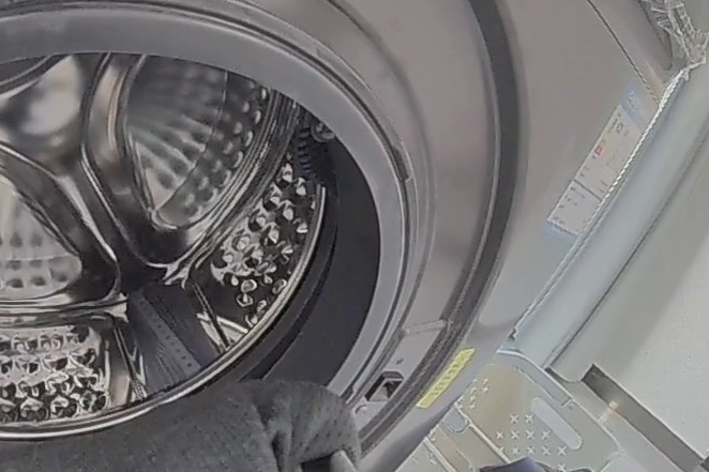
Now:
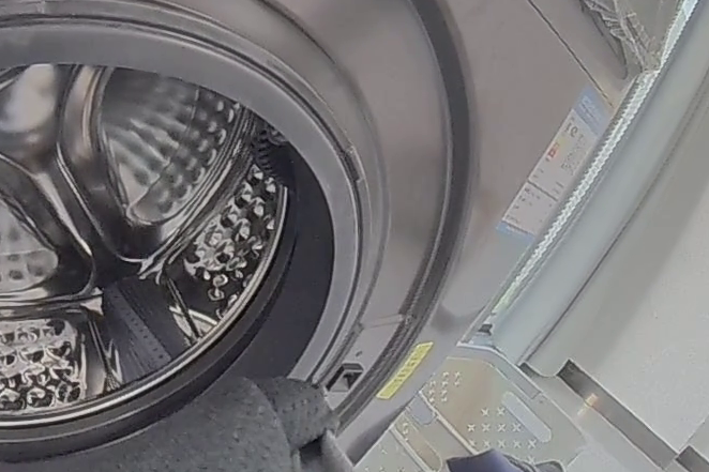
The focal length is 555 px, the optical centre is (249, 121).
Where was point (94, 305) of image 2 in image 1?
[119, 312]
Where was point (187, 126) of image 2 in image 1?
[212, 128]
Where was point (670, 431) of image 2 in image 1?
[696, 437]
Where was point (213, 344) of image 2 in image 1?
[245, 353]
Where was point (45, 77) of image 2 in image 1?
[70, 76]
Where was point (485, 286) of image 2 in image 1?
[527, 290]
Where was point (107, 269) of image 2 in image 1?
[132, 274]
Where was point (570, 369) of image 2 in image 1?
[594, 374]
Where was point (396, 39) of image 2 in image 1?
[445, 26]
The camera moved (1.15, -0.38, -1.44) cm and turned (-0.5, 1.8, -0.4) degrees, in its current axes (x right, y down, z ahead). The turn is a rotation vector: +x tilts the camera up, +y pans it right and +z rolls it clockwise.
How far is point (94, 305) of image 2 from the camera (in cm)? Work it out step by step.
In image 1: (119, 312)
Lens distortion: too large to triangulate
Depth ~ 57.6 cm
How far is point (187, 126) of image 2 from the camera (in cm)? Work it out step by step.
In image 1: (212, 128)
Lens distortion: small
Without the rotation = (212, 128) rotated by (0.5, -1.8, 0.4) degrees = (194, 123)
Disparity in x = 194 - 187 = 7 px, too small to triangulate
Depth ~ 57.2 cm
